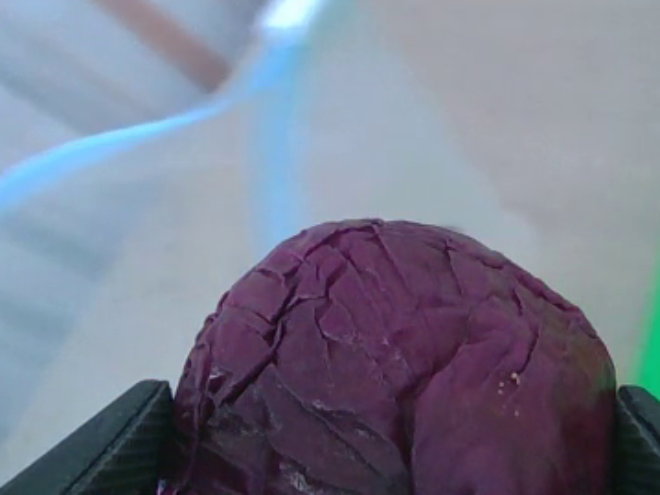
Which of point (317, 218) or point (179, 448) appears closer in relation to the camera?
point (179, 448)

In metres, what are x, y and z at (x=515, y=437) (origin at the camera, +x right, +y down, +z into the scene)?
(0.020, 0.020, 0.078)

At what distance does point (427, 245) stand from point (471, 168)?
37.9 cm

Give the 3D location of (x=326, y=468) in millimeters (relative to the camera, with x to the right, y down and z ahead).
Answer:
(0, 23, 79)

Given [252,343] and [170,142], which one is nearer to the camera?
[252,343]

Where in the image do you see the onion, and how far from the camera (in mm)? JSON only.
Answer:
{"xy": [386, 424], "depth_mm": 79}

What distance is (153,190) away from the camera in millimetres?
758

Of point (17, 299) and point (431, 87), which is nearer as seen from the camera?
point (431, 87)

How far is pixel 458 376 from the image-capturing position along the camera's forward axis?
8.1 centimetres

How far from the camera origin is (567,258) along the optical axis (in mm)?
390

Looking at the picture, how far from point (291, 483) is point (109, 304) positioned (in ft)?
2.00

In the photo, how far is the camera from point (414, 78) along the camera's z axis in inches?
20.90

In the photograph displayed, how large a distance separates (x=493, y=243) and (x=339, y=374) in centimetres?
35.7

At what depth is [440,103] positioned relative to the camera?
0.50 meters

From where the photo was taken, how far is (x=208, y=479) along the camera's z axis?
0.273ft

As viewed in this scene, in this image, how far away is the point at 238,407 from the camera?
0.275ft

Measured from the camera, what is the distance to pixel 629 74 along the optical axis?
412 millimetres

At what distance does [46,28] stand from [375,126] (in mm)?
326
